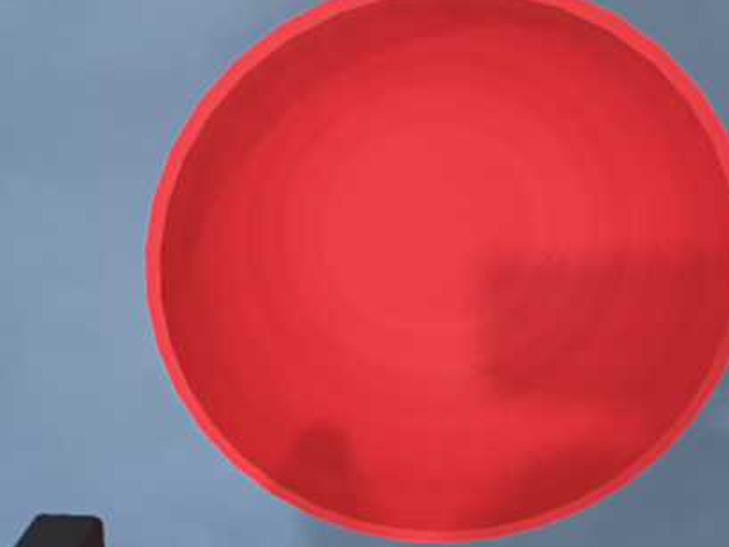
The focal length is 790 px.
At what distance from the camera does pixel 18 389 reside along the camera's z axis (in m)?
0.23

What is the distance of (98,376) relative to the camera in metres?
0.22

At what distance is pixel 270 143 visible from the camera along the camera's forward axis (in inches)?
7.26

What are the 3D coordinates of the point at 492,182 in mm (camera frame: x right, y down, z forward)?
(32, -23, 199)

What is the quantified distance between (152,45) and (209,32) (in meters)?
0.01

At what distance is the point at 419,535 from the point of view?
187 millimetres

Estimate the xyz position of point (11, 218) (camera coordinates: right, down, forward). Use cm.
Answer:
(-9.2, -1.4, 20.9)

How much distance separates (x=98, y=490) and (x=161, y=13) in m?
0.14

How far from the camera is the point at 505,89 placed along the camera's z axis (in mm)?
186

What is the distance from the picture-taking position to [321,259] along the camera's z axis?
0.21 metres

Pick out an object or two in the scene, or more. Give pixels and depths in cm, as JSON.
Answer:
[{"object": "bowl", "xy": [448, 257], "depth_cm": 20.6}]

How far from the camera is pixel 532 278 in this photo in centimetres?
20.8

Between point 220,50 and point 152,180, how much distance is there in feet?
0.12

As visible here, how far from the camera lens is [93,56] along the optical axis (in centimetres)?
19.4

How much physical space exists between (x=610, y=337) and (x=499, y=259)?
3.4 centimetres
